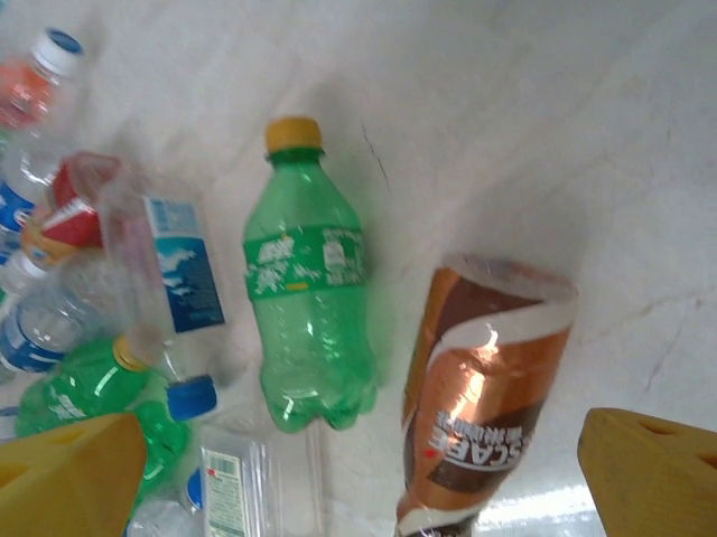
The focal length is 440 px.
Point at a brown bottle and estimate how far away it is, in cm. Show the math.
Position in the image: (482, 382)
Endpoints: (405, 385), (536, 419)
Size in pixels = √((536 - 405)² + (419 - 385)²) = 135 px
Physical size ≈ 5.4 cm
Distance from the camera = focal length · physical size / size in pixels = 440 · 5.4 / 135 = 17.6 cm
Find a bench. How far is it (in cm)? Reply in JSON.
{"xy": [560, 147], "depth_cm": 20.1}
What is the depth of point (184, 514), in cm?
28.8
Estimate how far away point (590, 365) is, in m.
0.20
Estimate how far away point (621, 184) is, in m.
0.19
